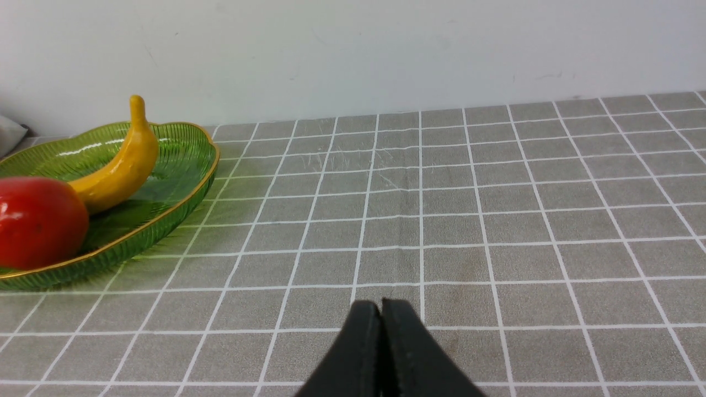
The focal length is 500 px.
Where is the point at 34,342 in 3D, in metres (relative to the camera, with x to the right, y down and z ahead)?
(-0.228, 0.094, 0.348)

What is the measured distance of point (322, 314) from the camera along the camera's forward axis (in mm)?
338

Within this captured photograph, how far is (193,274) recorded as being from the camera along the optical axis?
1.273ft

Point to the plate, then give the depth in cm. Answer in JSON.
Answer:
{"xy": [182, 159], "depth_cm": 52.6}

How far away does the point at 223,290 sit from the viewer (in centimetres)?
36.8

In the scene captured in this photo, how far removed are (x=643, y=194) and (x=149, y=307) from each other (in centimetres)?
38.8

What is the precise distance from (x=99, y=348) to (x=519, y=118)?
43.6 cm

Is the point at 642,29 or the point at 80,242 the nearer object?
the point at 80,242

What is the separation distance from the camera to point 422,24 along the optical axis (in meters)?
0.51

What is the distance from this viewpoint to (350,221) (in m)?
0.42

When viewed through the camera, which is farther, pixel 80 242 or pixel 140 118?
pixel 140 118

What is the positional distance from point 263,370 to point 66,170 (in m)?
0.36

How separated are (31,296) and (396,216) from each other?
0.963 feet

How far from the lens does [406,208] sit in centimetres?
42.5

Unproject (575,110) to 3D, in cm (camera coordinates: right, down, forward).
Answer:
(22.4, -10.3, 53.2)

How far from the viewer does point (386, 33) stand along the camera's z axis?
20.57 inches

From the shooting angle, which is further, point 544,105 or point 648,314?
point 544,105

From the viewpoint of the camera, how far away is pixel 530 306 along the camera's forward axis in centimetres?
32.1
